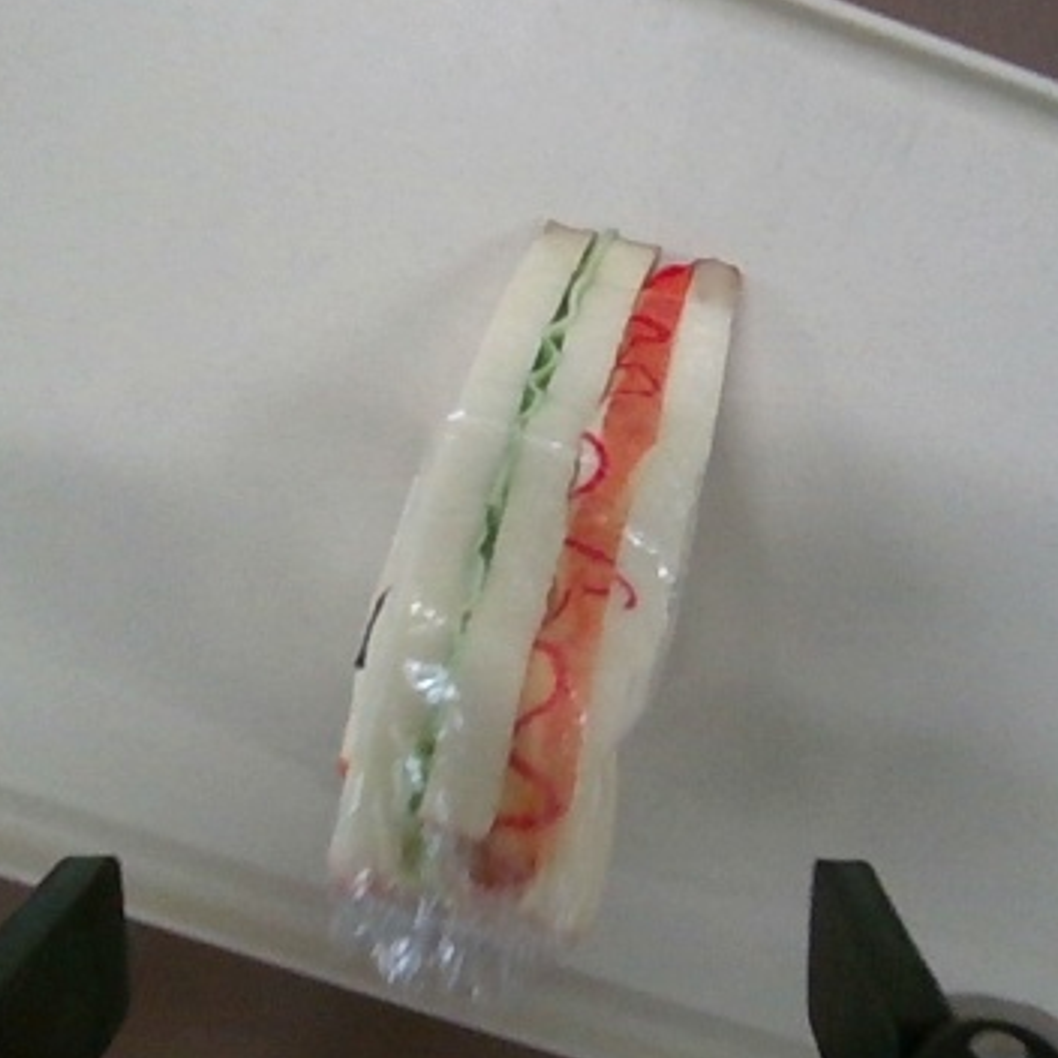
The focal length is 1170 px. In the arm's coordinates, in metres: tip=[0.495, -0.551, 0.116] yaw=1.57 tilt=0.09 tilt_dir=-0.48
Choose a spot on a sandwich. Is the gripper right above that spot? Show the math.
Sandwich: pixel (542, 578)
Where the gripper would land: (498, 770)
Error right in the picture ≈ 0.008 m
Error up in the picture ≈ 0.030 m
Picture right, in the arm's axes = (cos(yaw), sin(yaw)) = (cos(1.57), sin(1.57)) = (0.001, 1.000)
Picture up, in the arm's axes = (-sin(yaw), cos(yaw)) = (-1.000, 0.001)
Move = error right × picture right + error up × picture up = 0.008 × (0.001, 1.000) + 0.030 × (-1.000, 0.001) = (-0.030, 0.008) m
Goal = tip + move = (0.495, -0.551) + (-0.030, 0.008) = (0.465, -0.543) m
Length of the move = √((-0.030)² + 0.008²) = 0.031 m
Lined up (within 0.02 m)? 0.031 ≥ 0.02, so no
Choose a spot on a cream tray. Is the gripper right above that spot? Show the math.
Cream tray: pixel (133, 214)
Where the gripper would land: (498, 770)
Error right in the picture ≈ -0.086 m
Error up in the picture ≈ 0.091 m
Picture right, in the arm's axes = (cos(yaw), sin(yaw)) = (cos(1.57), sin(1.57)) = (0.001, 1.000)
Picture up, in the arm's axes = (-sin(yaw), cos(yaw)) = (-1.000, 0.001)
Move = error right × picture right + error up × picture up = -0.086 × (0.001, 1.000) + 0.091 × (-1.000, 0.001) = (-0.091, -0.086) m
Goal = tip + move = (0.495, -0.551) + (-0.091, -0.086) = (0.404, -0.637) m
Length of the move = √((-0.091)² + (-0.086)²) = 0.125 m
Lined up (within 0.02 m)? 0.125 ≥ 0.02, so no
